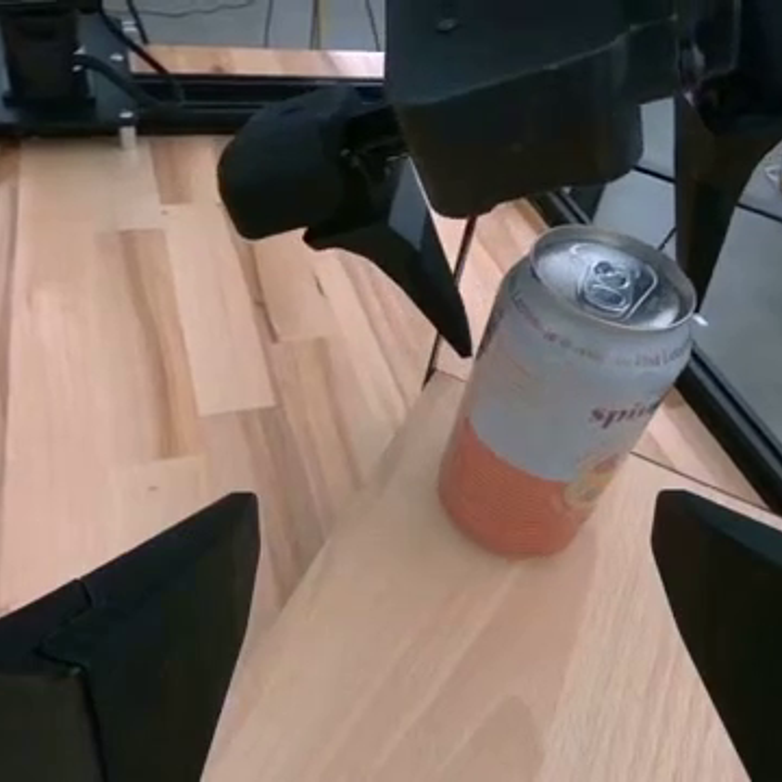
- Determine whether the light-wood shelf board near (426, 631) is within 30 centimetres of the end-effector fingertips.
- yep
